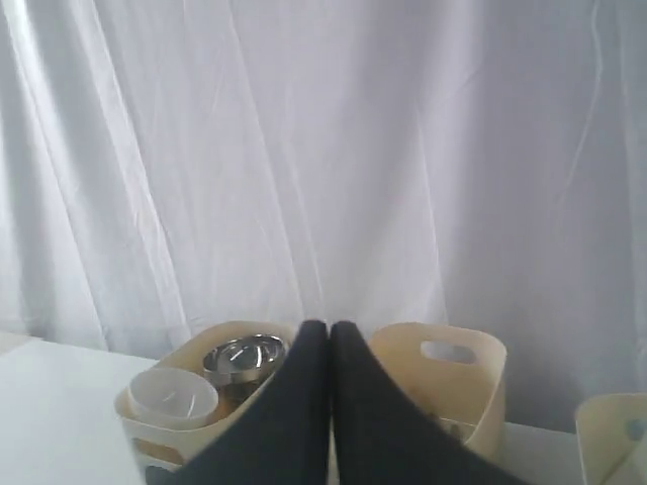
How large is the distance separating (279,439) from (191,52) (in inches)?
32.38

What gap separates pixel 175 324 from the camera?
102.9 cm

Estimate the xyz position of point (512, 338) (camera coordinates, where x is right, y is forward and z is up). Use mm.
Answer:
(275, 726, -171)

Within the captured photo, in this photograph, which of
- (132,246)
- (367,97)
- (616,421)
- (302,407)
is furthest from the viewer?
(132,246)

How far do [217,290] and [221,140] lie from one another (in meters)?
0.290

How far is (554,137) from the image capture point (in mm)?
621

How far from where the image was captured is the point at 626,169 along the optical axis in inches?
23.66

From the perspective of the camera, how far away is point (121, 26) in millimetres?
848

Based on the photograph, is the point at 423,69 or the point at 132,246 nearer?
the point at 423,69

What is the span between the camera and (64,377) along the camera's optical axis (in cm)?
100.6

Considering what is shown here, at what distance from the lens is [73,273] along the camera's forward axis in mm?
1113

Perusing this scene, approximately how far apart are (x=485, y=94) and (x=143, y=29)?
0.563 metres

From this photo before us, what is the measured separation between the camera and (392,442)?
69 millimetres

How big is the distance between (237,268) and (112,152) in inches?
12.91

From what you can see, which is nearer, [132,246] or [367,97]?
[367,97]

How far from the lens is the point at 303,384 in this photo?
0.086 metres

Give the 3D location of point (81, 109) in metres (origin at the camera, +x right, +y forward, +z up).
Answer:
(-0.455, 0.949, 0.210)

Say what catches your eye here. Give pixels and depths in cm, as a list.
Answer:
- triangle bin (455, 379): 71.2 cm
- circle bin (170, 442): 56.8 cm
